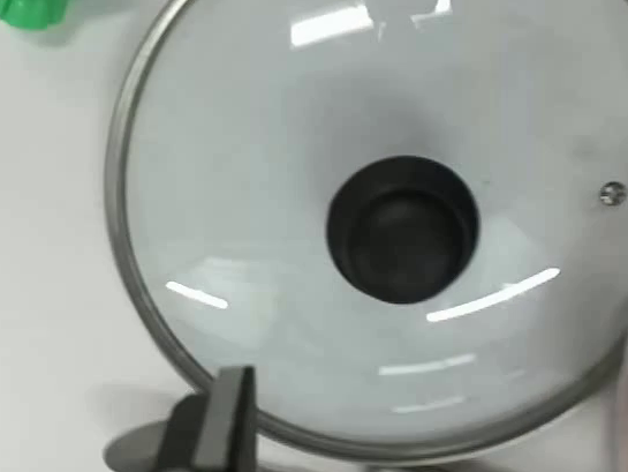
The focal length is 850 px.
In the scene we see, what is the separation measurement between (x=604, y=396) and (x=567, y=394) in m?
0.02

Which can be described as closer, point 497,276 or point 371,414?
point 497,276

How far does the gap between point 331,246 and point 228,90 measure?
8.1cm

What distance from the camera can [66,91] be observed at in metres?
0.36

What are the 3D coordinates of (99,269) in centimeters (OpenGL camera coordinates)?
(-9.8, -1.6, -38.8)

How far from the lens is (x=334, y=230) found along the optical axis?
12.69 inches

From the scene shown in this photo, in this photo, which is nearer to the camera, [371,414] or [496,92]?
[496,92]

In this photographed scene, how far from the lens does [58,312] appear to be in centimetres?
39.8

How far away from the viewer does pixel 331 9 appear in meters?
0.34

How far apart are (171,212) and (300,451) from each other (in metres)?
0.13

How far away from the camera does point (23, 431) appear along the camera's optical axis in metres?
0.42

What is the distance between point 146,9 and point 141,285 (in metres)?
0.12

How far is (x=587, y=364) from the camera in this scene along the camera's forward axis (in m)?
0.38

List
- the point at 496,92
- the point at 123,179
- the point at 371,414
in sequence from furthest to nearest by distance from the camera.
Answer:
the point at 371,414 > the point at 123,179 > the point at 496,92

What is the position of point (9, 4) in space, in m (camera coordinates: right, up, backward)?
(-0.115, 0.087, -0.330)

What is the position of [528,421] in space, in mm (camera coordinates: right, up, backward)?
(100, -87, -389)

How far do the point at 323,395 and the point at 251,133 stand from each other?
0.13 m

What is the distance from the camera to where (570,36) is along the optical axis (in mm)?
336

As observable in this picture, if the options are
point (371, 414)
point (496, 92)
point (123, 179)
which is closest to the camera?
point (496, 92)

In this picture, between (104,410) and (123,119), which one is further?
(104,410)

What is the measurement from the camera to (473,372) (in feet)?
1.27

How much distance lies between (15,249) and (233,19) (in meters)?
0.15

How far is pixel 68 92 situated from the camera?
0.36 metres
